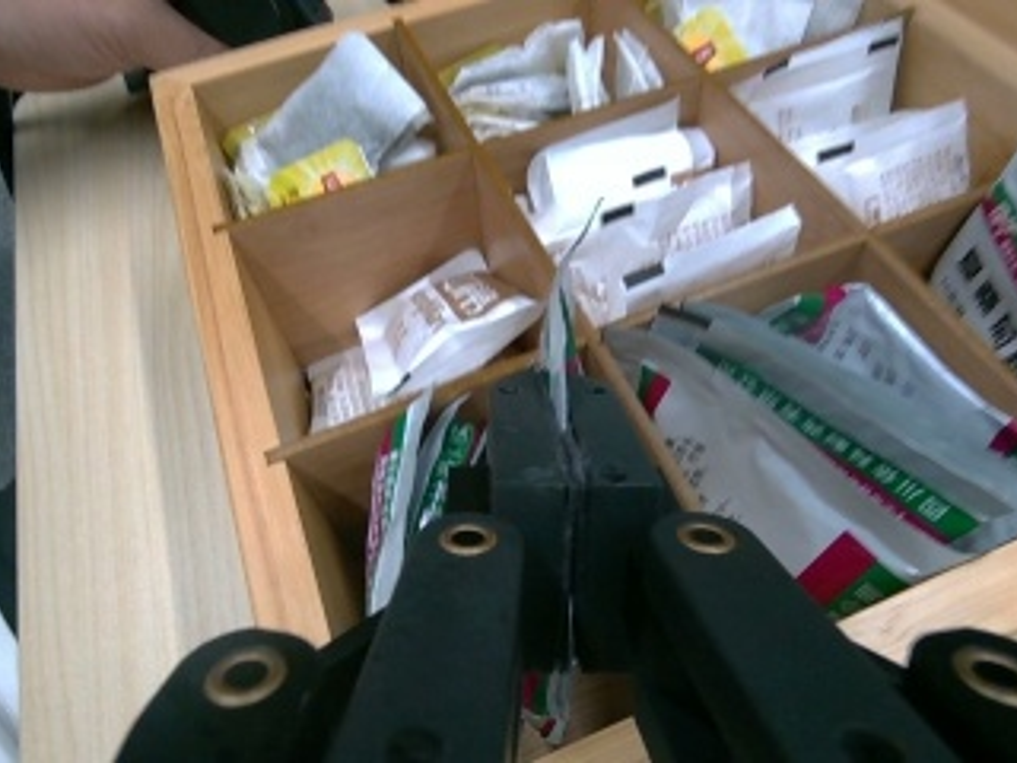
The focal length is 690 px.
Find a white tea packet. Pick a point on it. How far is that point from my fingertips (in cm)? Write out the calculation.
Where the fingertips would meet: at (539, 421), depth ≈ 11.2 cm
White tea packet: at (446, 325), depth ≈ 17.1 cm
Forward = object depth - fingertip depth = 17.1 - 11.2 = 5.9 cm
Right of the fingertips ≈ -1.8 cm
Down from the fingertips ≈ -2.0 cm
Total distance = sqrt(forward^2 + right^2 + down^2) = sqrt(5.9^2 + (-1.8)^2 + (-2.0)^2) = 6.5 cm
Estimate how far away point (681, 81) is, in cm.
19.5
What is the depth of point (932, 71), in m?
0.202
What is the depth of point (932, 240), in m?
0.165
